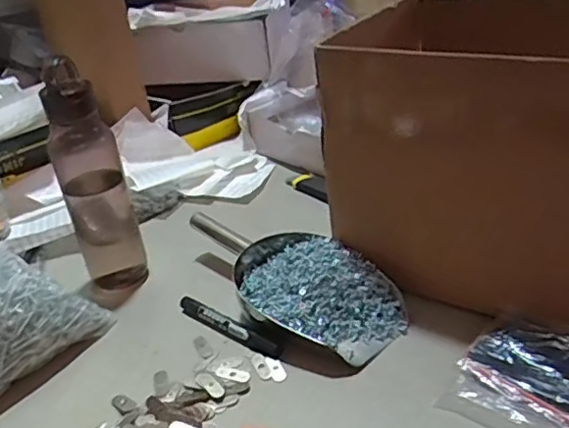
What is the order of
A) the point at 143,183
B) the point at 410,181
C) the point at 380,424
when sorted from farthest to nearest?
the point at 143,183 > the point at 410,181 > the point at 380,424

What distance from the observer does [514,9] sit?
2.128 feet

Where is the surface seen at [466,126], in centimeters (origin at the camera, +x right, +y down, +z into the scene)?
(15.0, -7.3, 48.6)

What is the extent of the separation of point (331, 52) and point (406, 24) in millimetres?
206

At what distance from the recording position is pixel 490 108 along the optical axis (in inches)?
18.16

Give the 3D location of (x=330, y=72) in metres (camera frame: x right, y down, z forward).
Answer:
(0.040, -0.126, 0.522)

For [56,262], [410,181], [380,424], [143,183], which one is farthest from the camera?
[143,183]

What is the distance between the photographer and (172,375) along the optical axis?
1.747 feet

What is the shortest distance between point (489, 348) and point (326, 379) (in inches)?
5.50

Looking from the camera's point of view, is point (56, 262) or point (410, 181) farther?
point (56, 262)

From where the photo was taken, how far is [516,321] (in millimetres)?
524

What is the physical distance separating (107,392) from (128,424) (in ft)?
0.197

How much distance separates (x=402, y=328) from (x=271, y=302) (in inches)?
4.93

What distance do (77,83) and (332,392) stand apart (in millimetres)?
373

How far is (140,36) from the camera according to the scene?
0.941m

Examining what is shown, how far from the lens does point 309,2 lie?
118.5 centimetres

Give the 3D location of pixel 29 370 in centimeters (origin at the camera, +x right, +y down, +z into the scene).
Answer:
(-22.8, 14.0, 52.8)

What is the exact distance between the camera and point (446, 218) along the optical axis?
55.3 centimetres

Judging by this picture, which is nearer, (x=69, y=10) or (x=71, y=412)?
(x=71, y=412)

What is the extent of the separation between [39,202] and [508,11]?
26.10 inches

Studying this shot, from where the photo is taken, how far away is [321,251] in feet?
1.966

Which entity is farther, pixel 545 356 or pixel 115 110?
pixel 115 110

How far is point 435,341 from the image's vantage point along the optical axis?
1.739 feet
